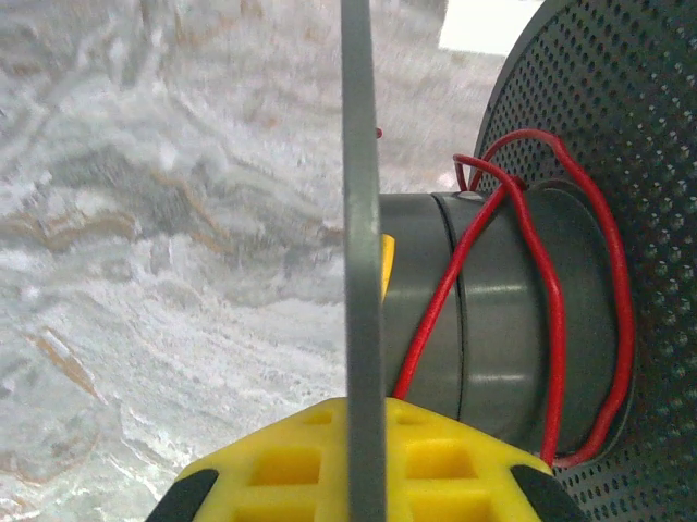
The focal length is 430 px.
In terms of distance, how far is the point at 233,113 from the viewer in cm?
26.8

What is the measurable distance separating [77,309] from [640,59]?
0.294 metres

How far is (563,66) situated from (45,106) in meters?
0.284

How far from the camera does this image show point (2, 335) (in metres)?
0.253

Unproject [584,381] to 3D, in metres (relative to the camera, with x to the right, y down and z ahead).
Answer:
(0.060, 0.031, 0.111)

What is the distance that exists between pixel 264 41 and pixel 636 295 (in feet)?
0.840

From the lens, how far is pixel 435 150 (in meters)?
0.282

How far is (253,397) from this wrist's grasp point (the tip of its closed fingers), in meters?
0.194

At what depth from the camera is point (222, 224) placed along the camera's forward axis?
0.267 m

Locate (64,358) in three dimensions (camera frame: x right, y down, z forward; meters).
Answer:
(-0.175, 0.059, 0.257)

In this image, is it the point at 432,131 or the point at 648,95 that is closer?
the point at 648,95

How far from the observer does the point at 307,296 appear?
0.273m

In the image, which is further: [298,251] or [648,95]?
[298,251]

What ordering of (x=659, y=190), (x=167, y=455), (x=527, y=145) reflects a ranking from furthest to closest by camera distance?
1. (x=167, y=455)
2. (x=527, y=145)
3. (x=659, y=190)

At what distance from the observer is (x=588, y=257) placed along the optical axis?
116 mm

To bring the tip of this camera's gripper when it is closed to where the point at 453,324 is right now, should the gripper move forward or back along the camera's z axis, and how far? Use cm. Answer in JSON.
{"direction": "forward", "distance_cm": 2.0}

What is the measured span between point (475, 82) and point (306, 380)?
0.742ft

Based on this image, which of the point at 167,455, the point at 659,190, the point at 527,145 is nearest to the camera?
the point at 659,190

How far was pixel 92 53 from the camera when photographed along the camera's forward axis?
0.259 metres

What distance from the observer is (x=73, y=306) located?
0.844 feet

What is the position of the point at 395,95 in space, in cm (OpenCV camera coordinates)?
(2.8, -10.9, 28.0)

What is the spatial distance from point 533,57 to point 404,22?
16.3 cm

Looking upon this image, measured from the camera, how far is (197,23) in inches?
10.48

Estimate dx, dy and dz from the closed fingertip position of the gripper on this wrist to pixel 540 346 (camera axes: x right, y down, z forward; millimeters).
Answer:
(48, -13, 20)

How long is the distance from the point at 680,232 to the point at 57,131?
12.20 inches

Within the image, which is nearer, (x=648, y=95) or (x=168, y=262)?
(x=648, y=95)

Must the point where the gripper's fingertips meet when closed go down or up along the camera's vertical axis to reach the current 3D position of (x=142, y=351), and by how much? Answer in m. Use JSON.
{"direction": "down", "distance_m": 0.021}
